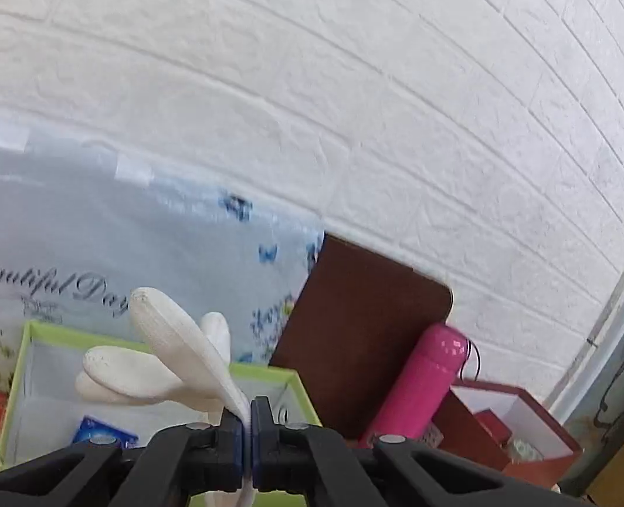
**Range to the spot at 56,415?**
The distance between the lens and the spot at 56,415 is 33.7cm.

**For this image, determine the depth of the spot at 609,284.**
The camera sees the spot at 609,284 at a depth of 73.1cm.

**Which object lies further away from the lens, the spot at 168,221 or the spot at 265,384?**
For the spot at 168,221 versus the spot at 265,384, the deeper object is the spot at 265,384.

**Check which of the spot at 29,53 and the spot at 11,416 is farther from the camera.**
Between the spot at 29,53 and the spot at 11,416, the greater distance from the camera belongs to the spot at 29,53.

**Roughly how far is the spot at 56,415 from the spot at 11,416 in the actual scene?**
The spot at 56,415 and the spot at 11,416 sit about 11.9cm from each other.

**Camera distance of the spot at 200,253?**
The range from the camera to the spot at 200,253 is 37.3cm.

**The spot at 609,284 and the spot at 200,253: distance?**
In the real scene, the spot at 609,284 and the spot at 200,253 are separated by 79.2cm, point to point.

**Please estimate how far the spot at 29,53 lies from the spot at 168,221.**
The real-world distance between the spot at 29,53 and the spot at 168,221 is approximately 19.1cm.

